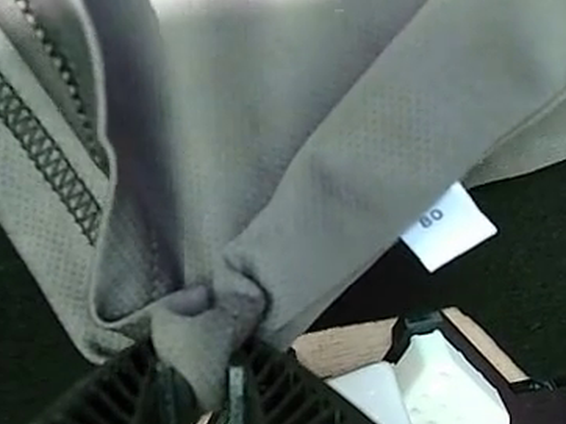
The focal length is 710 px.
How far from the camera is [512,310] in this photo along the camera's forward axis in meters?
0.225

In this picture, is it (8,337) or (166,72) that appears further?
(8,337)

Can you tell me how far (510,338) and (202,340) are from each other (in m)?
0.139

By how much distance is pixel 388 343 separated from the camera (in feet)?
0.753

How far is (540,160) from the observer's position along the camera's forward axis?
181 millimetres

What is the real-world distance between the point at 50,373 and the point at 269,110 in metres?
0.117

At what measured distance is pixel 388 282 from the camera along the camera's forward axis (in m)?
0.213

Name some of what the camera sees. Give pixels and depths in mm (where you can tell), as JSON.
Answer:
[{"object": "grey shirt", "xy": [300, 88], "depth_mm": 152}, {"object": "small white tag", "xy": [441, 221]}]

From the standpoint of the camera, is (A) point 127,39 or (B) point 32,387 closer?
(A) point 127,39

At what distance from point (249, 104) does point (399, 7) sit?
0.119 feet

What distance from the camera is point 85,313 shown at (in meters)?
0.153

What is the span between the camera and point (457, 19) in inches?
5.44

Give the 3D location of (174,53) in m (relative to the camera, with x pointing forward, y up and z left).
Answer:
(0.145, 0.032, 0.022)

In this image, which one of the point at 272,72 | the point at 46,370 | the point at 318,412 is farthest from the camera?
the point at 46,370

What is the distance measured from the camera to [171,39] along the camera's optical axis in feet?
0.471

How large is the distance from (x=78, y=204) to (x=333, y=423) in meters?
0.073

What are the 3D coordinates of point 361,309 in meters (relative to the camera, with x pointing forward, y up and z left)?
(0.219, -0.030, -0.024)

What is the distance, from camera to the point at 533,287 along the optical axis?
0.221 m
